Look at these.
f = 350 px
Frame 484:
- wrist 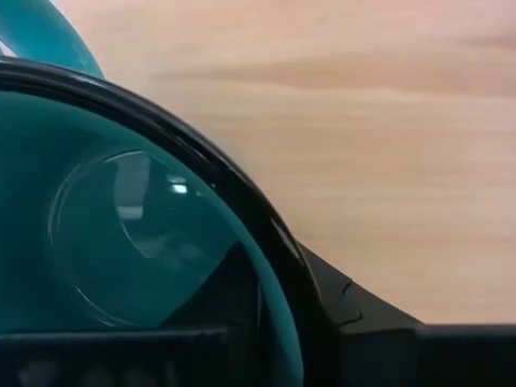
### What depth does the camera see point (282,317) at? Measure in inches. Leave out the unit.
2.8

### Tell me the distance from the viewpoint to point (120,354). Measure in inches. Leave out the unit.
1.4

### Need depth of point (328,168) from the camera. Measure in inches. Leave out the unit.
6.1

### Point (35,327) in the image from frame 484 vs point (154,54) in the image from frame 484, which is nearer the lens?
point (35,327) in the image from frame 484

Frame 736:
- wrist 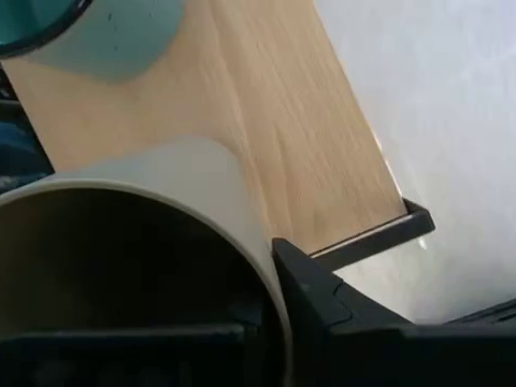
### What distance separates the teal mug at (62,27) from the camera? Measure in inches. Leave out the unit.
4.8

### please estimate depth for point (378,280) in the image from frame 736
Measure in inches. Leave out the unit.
14.9

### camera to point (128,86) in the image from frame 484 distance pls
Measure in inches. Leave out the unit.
6.4

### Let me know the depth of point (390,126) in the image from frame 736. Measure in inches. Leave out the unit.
13.9

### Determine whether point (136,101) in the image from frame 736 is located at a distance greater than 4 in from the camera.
Yes.

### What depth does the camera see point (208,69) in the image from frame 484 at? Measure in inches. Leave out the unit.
6.0

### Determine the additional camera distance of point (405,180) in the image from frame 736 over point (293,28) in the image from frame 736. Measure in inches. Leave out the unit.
6.1

